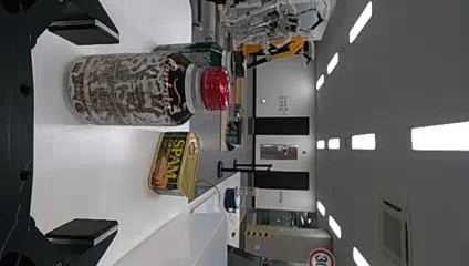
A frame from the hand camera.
**Question:** If the arm adds an item to the right end of the row formed by the bottle located at <132, 89> and the red cap located at <216, 75>, which one does it go next to, the red cap located at <216, 75> or the bottle located at <132, 89>?
**Answer:** The red cap.

**Question:** If a bug swapped left and right in a detector, which object would it wrongly call the left one, the bottle located at <132, 89> or the red cap located at <216, 75>?
**Answer:** The red cap.

**Question:** Which would need a smaller patch of clear table to be put down, the bottle located at <132, 89> or the red cap located at <216, 75>?
**Answer:** The red cap.

